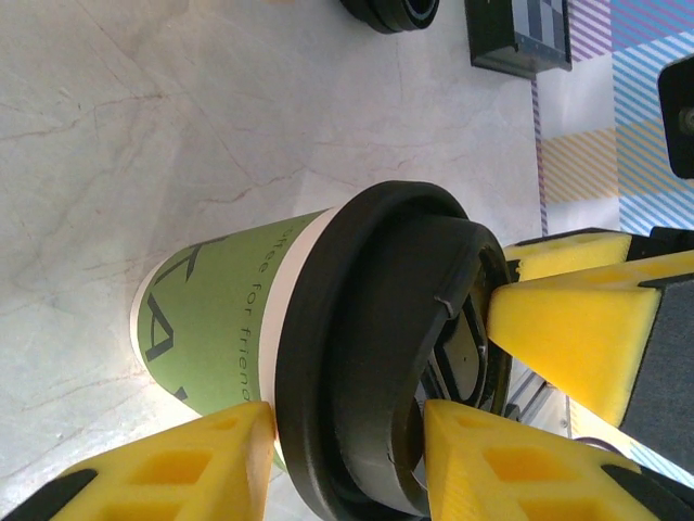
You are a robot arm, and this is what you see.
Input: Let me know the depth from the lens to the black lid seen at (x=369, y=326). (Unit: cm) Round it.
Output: 8 centimeters
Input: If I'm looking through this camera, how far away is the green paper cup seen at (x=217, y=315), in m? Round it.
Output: 0.11 meters
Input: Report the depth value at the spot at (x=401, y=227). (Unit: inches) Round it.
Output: 4 inches
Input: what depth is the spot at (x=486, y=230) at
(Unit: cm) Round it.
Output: 10 centimeters
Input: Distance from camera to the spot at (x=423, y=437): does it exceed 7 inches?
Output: nope
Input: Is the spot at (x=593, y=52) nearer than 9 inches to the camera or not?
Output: nope
